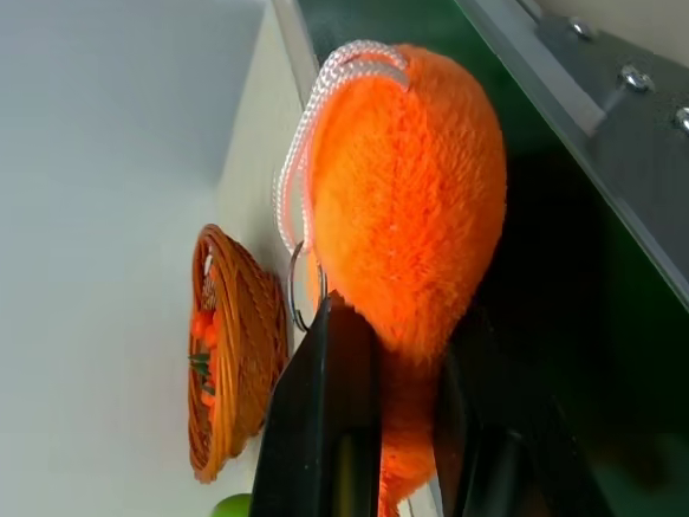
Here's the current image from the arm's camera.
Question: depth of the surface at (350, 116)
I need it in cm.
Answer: 7.6 cm

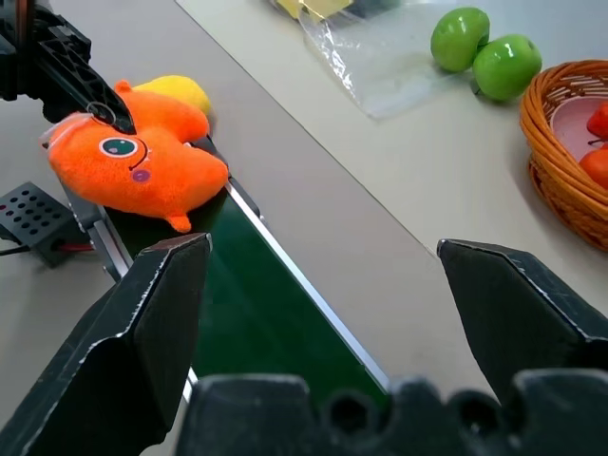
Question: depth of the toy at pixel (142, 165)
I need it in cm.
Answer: 21.9 cm

